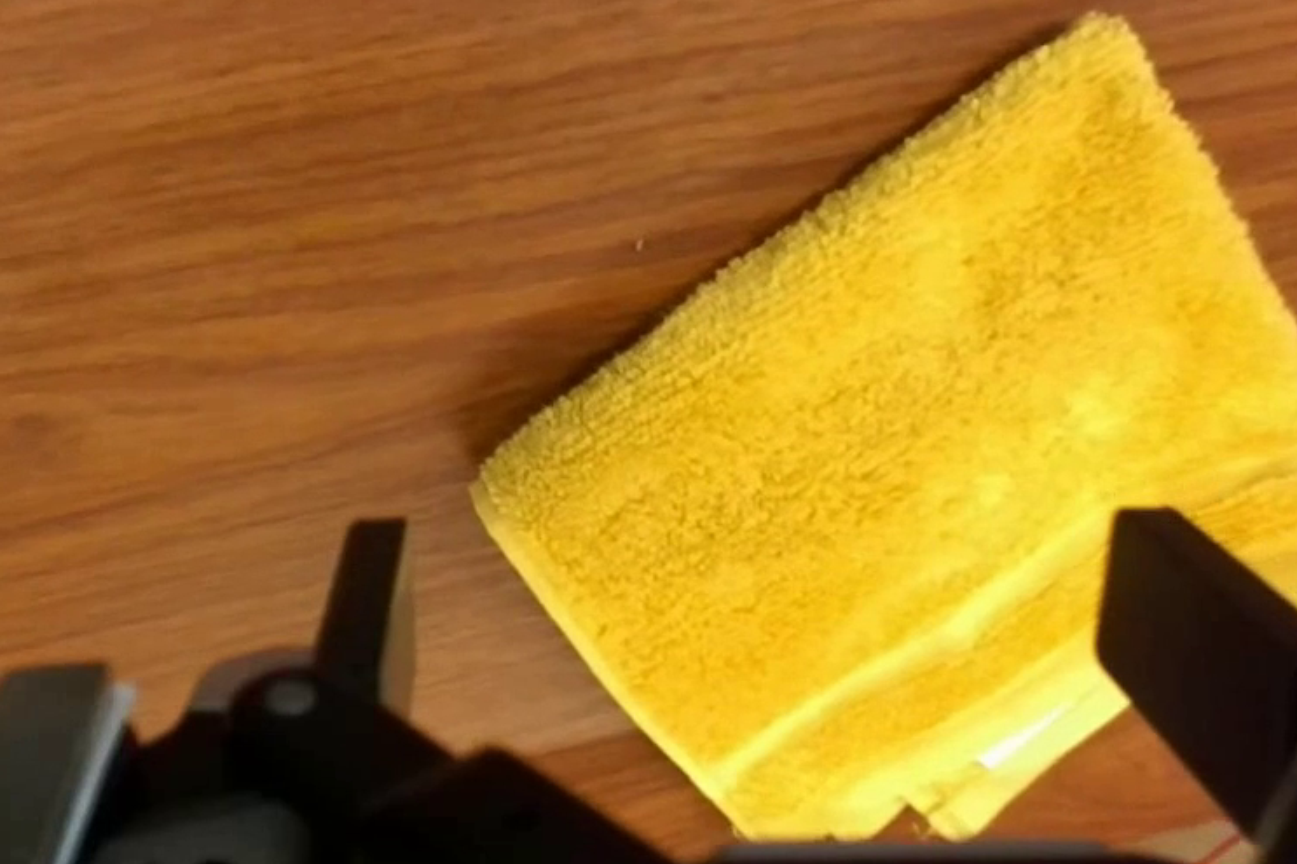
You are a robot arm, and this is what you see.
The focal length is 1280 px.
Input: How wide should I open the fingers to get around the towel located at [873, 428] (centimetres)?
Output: Something like 19 cm.
